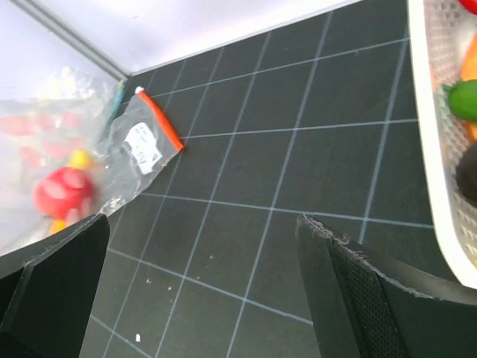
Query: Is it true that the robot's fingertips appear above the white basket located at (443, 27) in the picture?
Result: No.
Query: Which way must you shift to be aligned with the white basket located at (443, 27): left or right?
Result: right
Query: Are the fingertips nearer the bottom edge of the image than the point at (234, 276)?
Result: No.
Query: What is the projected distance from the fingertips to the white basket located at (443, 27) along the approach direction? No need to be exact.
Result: Around 8 inches forward.
